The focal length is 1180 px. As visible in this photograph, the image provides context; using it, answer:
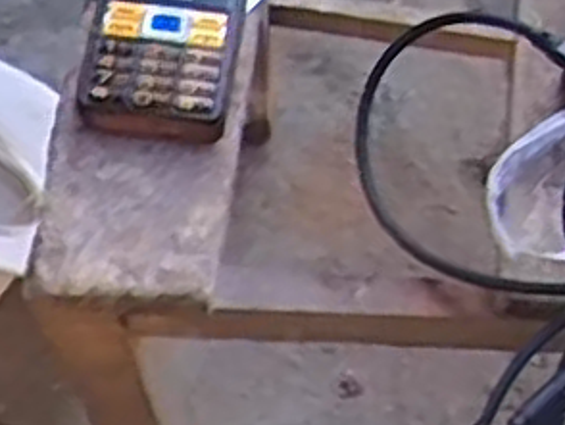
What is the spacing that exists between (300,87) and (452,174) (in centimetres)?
15.2

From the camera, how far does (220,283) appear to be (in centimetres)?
45.2

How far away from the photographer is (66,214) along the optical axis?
0.454m

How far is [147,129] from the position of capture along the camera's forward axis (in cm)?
45.9

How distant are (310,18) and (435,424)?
1.023ft

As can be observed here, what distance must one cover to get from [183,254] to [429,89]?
0.549 m

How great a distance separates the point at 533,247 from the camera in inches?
17.59

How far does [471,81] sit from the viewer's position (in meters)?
0.942

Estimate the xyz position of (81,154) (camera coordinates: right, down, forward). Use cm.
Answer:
(-7.8, -2.2, 46.9)

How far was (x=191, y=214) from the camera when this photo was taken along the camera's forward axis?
45.8cm

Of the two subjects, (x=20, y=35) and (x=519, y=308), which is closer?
(x=519, y=308)

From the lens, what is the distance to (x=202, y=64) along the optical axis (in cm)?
46.0

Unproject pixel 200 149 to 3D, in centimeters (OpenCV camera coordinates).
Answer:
(-3.2, -2.5, 46.7)

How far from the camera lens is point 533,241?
0.448 m

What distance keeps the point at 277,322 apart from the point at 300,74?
0.569 m

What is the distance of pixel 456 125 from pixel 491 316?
1.729ft

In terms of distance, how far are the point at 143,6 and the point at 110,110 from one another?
4.6 centimetres

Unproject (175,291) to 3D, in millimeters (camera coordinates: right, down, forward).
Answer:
(-40, 29, 442)

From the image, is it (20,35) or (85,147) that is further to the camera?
(20,35)

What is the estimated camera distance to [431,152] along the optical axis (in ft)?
3.174

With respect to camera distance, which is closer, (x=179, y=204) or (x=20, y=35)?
(x=179, y=204)
